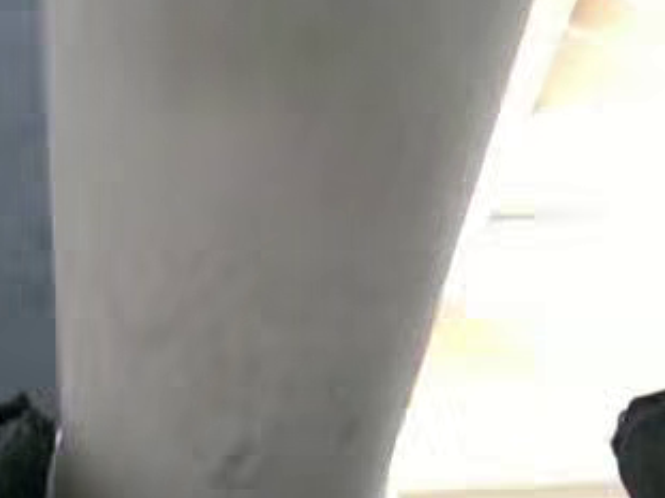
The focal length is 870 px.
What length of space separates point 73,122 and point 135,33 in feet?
0.037

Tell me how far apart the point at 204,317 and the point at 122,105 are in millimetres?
18

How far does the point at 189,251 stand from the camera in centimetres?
6.7

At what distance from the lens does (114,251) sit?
0.070m

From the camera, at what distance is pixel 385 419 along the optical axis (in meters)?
0.085

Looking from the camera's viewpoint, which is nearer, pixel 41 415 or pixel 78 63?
pixel 78 63

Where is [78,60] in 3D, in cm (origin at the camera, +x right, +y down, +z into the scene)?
(-1.9, -1.4, 6.6)

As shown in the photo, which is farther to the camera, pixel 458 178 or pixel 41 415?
pixel 41 415

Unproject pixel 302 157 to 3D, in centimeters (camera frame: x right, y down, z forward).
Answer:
(-0.2, -0.6, 6.3)

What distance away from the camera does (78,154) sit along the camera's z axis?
0.069m

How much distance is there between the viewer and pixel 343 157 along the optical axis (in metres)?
0.064

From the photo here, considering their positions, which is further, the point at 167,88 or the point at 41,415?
the point at 41,415

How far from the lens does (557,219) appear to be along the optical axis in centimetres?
27.3

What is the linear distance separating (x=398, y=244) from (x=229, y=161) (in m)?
0.016

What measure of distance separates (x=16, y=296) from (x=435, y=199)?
18.2 cm

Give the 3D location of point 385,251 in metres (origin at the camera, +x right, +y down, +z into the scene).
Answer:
(0.004, 0.000, 0.070)

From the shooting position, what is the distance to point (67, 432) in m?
0.087

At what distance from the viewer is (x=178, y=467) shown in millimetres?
78

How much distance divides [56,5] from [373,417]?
0.149ft

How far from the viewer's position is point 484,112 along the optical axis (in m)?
0.071

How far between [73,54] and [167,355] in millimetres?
25
